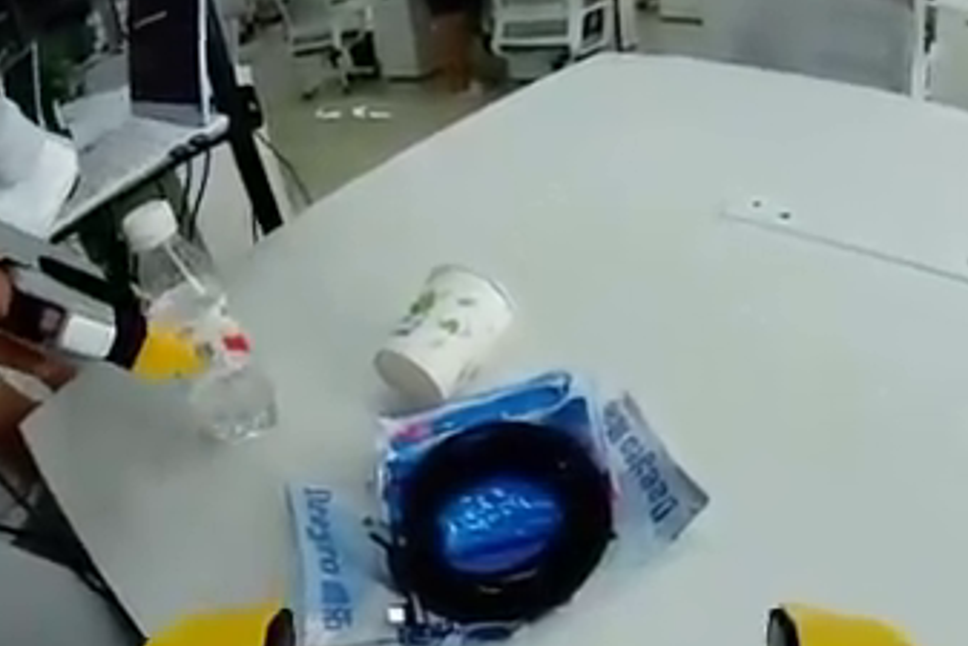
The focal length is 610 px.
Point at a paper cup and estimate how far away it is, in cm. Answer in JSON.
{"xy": [458, 320], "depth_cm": 38.1}
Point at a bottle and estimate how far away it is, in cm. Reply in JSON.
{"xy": [234, 397], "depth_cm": 36.1}
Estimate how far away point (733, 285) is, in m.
0.460
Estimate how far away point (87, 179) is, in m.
0.520
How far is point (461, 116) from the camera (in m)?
3.212
